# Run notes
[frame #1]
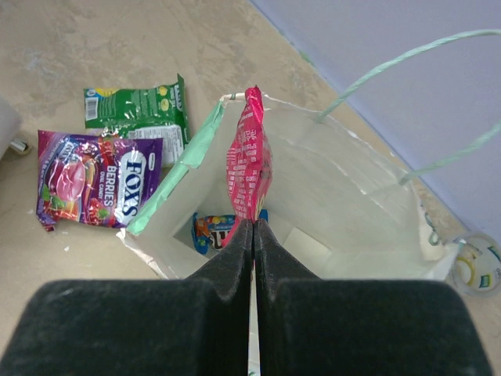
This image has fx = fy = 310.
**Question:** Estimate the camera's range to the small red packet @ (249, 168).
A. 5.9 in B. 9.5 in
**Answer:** A

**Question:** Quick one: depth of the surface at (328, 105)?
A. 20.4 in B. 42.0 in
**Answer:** A

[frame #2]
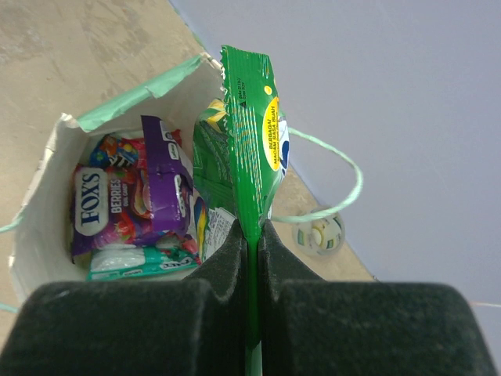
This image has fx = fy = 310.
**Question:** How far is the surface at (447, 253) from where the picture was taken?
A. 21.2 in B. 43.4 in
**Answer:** A

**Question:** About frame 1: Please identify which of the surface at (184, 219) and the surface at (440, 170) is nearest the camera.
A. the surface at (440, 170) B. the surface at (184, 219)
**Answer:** B

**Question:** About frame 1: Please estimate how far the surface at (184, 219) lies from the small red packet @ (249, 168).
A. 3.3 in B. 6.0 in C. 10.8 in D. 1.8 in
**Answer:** C

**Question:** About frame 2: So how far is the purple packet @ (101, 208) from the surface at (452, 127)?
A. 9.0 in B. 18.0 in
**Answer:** B

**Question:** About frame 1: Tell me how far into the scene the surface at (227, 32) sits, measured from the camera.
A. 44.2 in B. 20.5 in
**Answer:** B

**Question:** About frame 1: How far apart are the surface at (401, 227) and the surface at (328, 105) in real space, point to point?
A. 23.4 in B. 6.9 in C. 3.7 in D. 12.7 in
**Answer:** D

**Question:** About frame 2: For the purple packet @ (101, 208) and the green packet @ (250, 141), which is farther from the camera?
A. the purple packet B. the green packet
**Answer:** A

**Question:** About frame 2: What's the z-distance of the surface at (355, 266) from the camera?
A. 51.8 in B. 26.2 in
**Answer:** B

